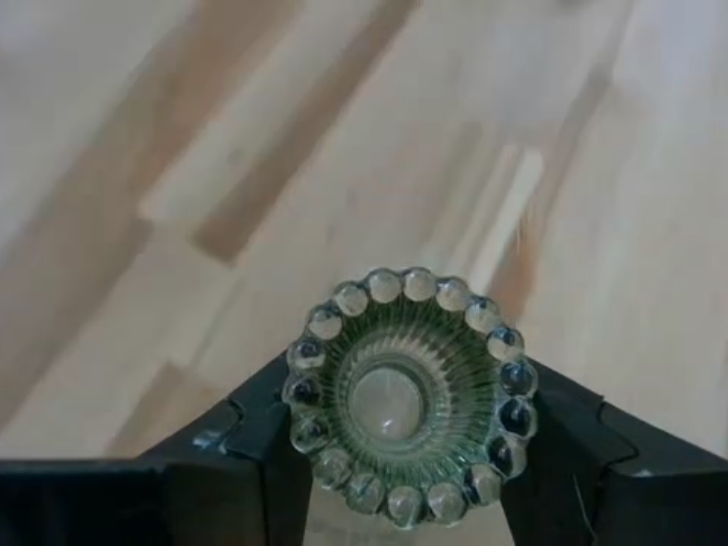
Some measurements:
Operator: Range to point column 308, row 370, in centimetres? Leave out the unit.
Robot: 8.3
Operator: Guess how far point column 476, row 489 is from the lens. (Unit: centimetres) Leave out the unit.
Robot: 7.5
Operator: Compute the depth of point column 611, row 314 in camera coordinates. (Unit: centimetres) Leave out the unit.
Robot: 21.3
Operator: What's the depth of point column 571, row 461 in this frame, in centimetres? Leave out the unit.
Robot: 6.3
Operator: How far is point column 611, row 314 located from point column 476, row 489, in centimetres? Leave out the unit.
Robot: 16.5
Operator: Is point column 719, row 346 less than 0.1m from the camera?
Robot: no
